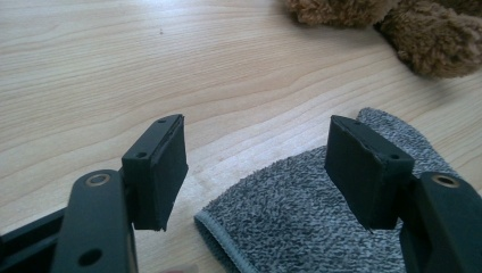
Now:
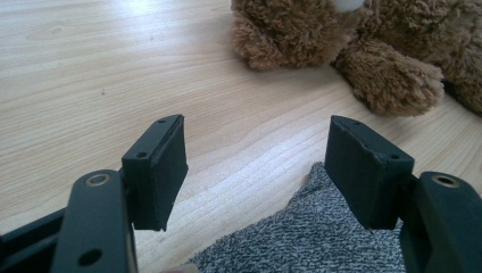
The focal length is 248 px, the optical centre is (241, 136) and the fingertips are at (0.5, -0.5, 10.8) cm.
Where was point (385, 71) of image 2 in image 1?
[437, 29]
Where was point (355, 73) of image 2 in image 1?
[401, 34]
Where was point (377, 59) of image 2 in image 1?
[429, 18]
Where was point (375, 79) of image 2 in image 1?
[425, 37]
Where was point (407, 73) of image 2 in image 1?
[463, 28]
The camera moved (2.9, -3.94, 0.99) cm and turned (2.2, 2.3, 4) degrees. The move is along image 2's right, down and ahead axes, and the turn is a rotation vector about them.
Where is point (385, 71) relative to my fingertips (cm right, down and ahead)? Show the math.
In image 1: (437, 29)
Lens distortion: small
Corrected for the turn = (437, 29) rotated by (-2.2, -2.3, -4) degrees = (411, 31)
Shift in y = 31 - 71 = -40 px
Pixels from centre = 31 - 136 = -105 px
Depth = (focal length * move down - pixels from centre * move ahead) / shift = (248 * (-3.94) - (-105) * 0.99) / (-40) = (-977.12 - (-103.95)) / (-40) = -873.17 / (-40) = 21.8 cm
Right of the camera ≈ 12.9 cm
Down from the camera ≈ -5.8 cm
Offset = (right, down, depth) - fingertips = (12.9, -5.8, 21.8) - (0.5, -0.5, 10.8) = (12.4, -5.3, 11.0) cm
Would closing now pinch that exact spot? no
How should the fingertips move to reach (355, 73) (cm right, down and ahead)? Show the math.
In image 1: (401, 34)
Lens distortion: small
Corrected for the turn = (401, 34) rotated by (-2.2, -2.3, -4) degrees = (378, 37)
Shift in y = 37 - 73 = -36 px
Pixels from centre = 37 - 136 = -99 px
Depth = (focal length * move down - pixels from centre * move ahead) / shift = (248 * (-3.94) - (-99) * 0.99) / (-36) = (-977.12 - (-98.01)) / (-36) = -879.11 / (-36) = 24.4 cm
Right of the camera = (x - centre x) * depth / focal length = (355 - 241) * 24.4 / 248 = 11.2 cm
Down from the camera = (y - centre y) * depth / focal length = (73 - 136) * 24.4 / 248 = -6.2 cm
Offset = (right, down, depth) - fingertips = (11.2, -6.2, 24.4) - (0.5, -0.5, 10.8) = (10.7, -5.7, 13.6) cm
Would closing now pinch that exact spot? no
